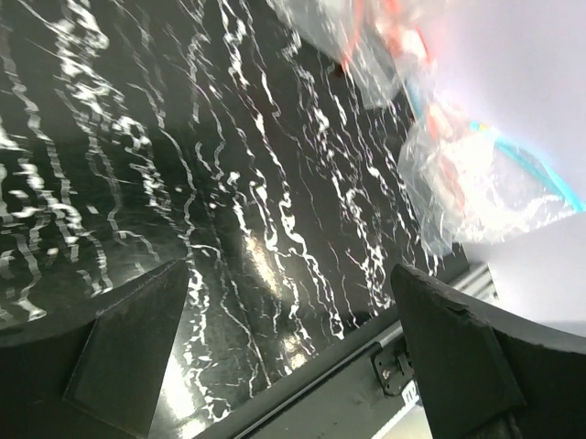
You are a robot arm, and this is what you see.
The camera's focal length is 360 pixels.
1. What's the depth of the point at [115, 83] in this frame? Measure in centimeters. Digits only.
44.2
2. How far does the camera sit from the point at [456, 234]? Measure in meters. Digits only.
0.663
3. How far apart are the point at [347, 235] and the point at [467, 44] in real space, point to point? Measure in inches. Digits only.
18.6
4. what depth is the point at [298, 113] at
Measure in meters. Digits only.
0.592
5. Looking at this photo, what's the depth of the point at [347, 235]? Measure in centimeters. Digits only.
60.2
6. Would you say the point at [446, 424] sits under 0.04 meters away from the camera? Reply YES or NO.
NO
